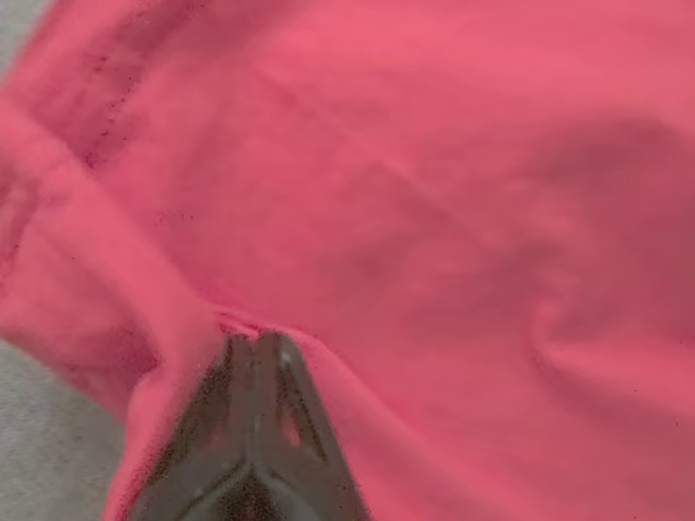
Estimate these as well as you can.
(1) distance from camera to pixel column 182, row 248 (millimetres)?
Solution: 110 mm
(2) Find the depth of pixel column 17, row 295. [millimetres]
Solution: 104 mm
(3) What depth would a depth sensor at the camera report for pixel column 262, row 59 (millimetres)?
Solution: 117 mm
